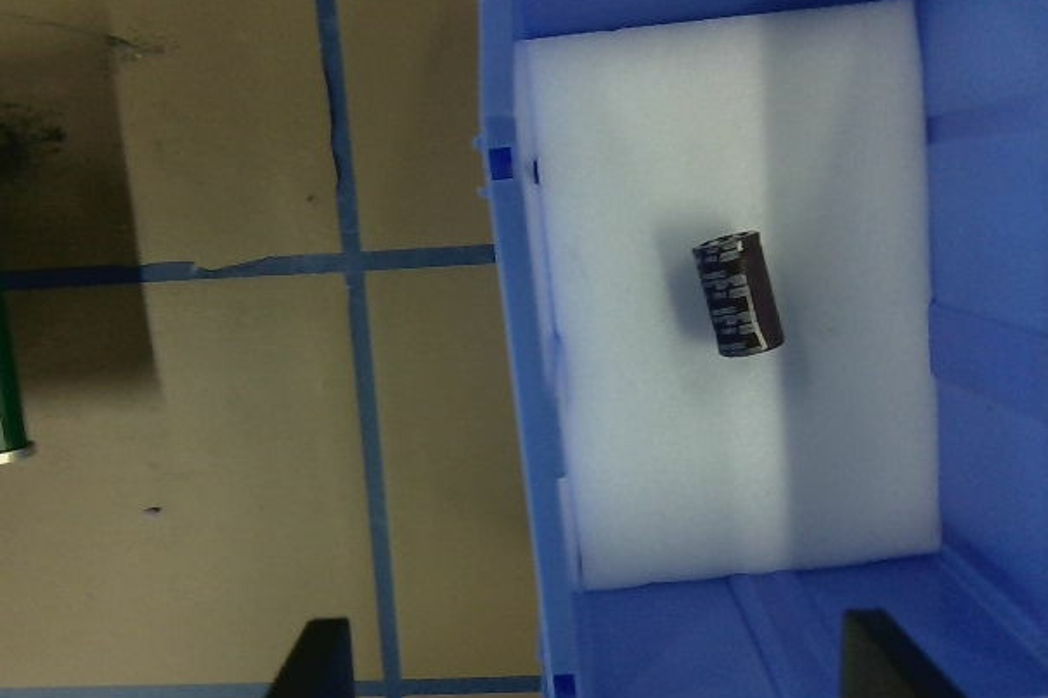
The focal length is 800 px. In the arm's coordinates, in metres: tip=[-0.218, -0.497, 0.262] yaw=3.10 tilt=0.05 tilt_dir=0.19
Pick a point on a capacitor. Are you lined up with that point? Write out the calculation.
Capacitor: at (731, 269)
Going straight down, the gripper lands at: (581, 400)
Offset right in the image: about 0.068 m
Offset up in the image: about 0.065 m
Image right, in the arm's axes = (cos(yaw), sin(yaw)) = (cos(3.10), sin(3.10)) = (-0.999, 0.042)
Image up, in the arm's axes = (-sin(yaw), cos(yaw)) = (-0.042, -0.999)
Move = offset right * image right + offset up * image up = 0.068 * (-0.999, 0.042) + 0.065 * (-0.042, -0.999) = (-0.071, -0.062) m
Goal = tip + move = (-0.218, -0.497) + (-0.071, -0.062) = (-0.289, -0.559) m
Distance to move = sqrt((-0.071)^2 + (-0.062)^2) = 0.094 m
Lined up (within 0.02 m)? 0.094 >= 0.02, so no
